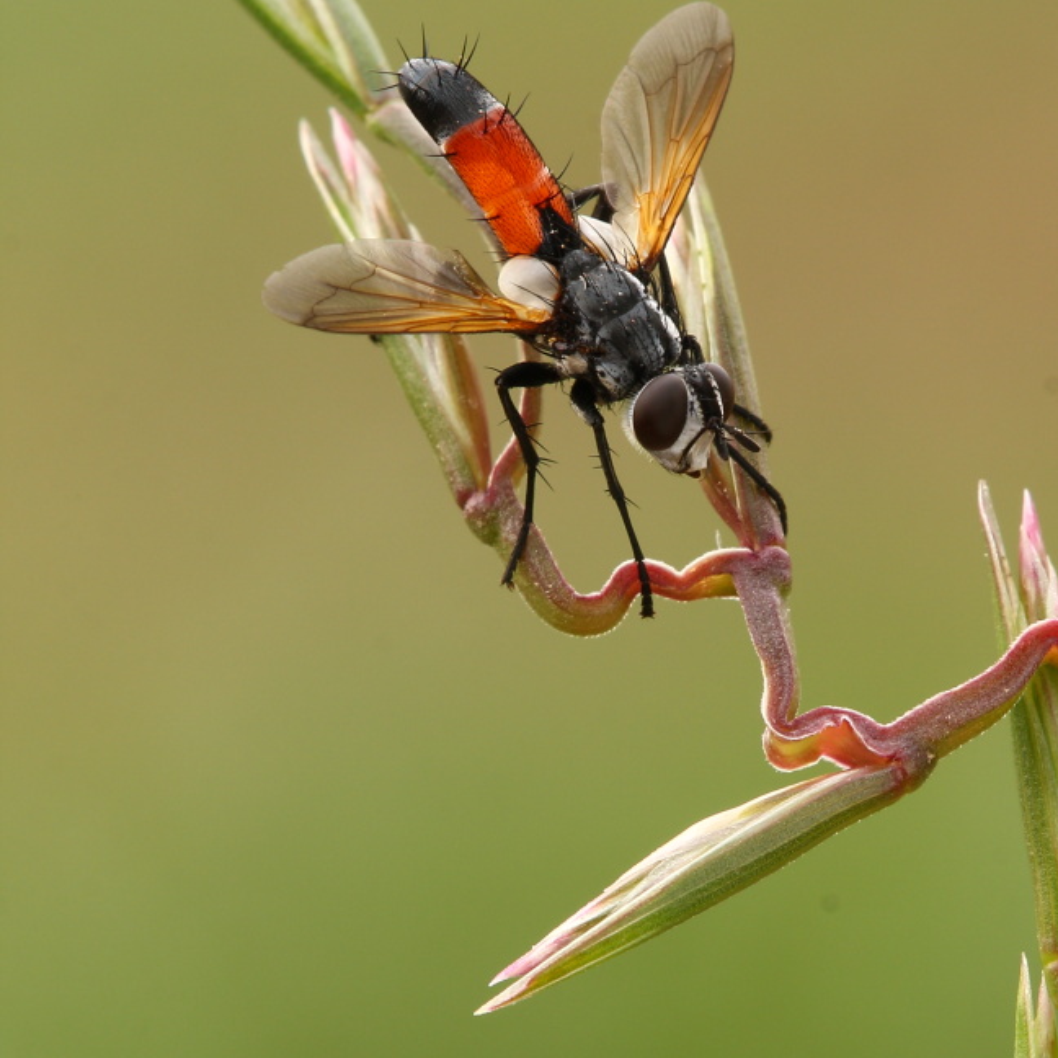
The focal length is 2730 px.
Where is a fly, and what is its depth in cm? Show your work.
Pixel: (565, 262)
Endpoints: (464, 67), (647, 614)
Size in the image = √((647 - 464)² + (614 - 67)²) = 577 px
Physical size ≈ 1.1 cm
Distance = focal length · physical size / size in the image = 2730 · 1.1 / 577 = 5.2 cm
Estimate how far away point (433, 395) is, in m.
0.043
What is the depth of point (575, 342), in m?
0.051
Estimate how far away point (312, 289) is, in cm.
4.9
